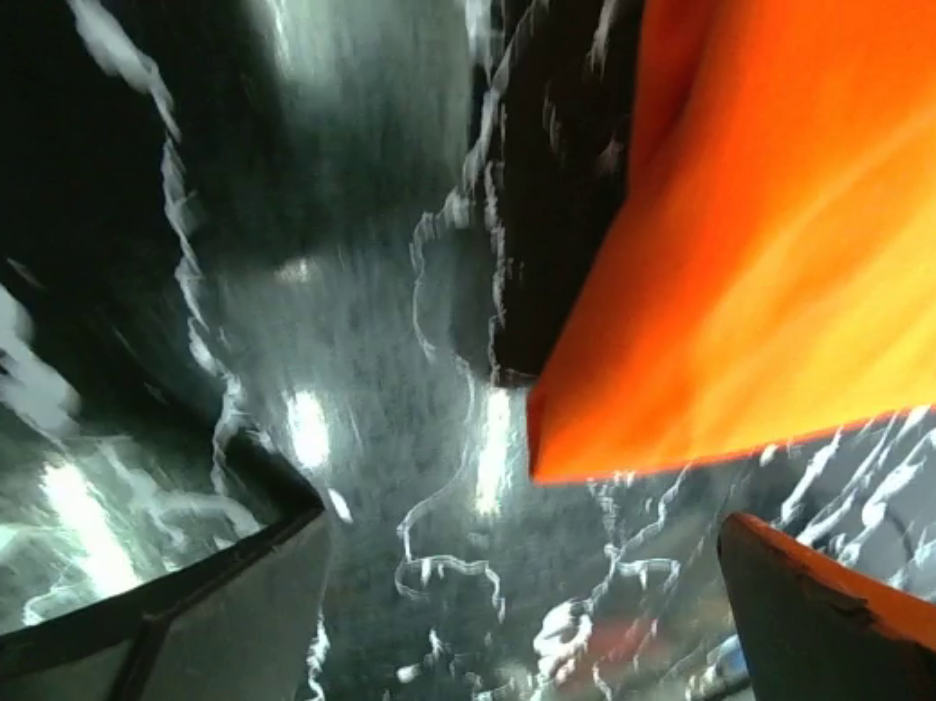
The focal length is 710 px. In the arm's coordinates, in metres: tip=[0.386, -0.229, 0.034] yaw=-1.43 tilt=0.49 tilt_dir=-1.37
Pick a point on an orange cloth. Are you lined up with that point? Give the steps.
Orange cloth: pixel (857, 233)
Going straight down, the gripper lands at: (478, 461)
Gap right in the image: about 0.062 m
Gap up in the image: about 0.058 m
Image right, in the arm's axes = (cos(yaw), sin(yaw)) = (cos(-1.43), sin(-1.43)) = (0.140, -0.990)
Image up, in the arm's axes = (-sin(yaw), cos(yaw)) = (0.990, 0.140)
Move = gap right * image right + gap up * image up = 0.062 * (0.140, -0.990) + 0.058 * (0.990, 0.140) = (0.066, -0.053) m
Target = tip + move = (0.386, -0.229) + (0.066, -0.053) = (0.452, -0.282) m
Length of the move = sqrt(0.066^2 + (-0.053)^2) = 0.085 m
Lined up (within 0.02 m)? 0.085 >= 0.02, so no
